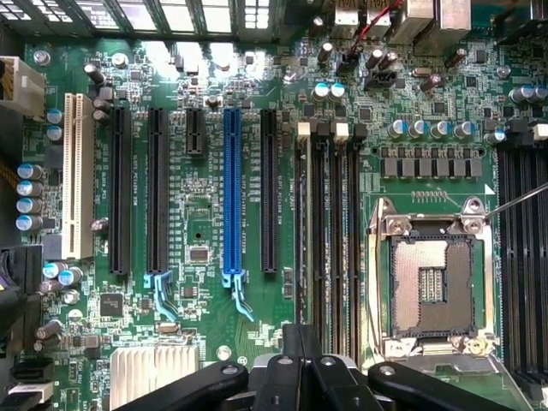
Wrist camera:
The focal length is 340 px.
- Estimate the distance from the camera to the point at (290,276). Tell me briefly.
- Maybe 192mm.
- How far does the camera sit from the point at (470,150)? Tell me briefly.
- Somewhere near 202mm.
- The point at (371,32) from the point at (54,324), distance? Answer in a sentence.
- They're about 240mm apart.
